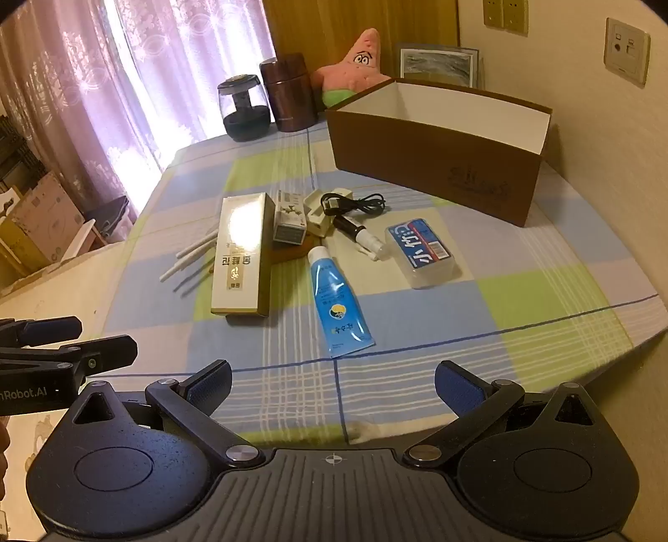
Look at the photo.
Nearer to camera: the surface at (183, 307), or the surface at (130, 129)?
It looks like the surface at (183, 307) is nearer.
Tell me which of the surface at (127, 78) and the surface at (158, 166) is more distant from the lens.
The surface at (158, 166), I'd say.
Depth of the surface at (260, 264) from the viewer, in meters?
It's roughly 0.334 metres from the lens.
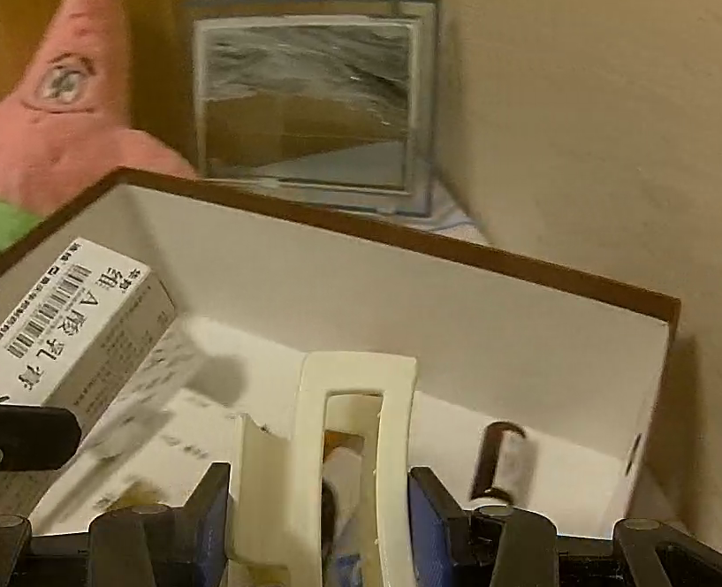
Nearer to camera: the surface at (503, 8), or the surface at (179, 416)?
It looks like the surface at (179, 416) is nearer.
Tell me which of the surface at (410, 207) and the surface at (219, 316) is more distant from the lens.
The surface at (410, 207), I'd say.
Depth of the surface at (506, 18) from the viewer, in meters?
It's roughly 0.400 metres from the lens.
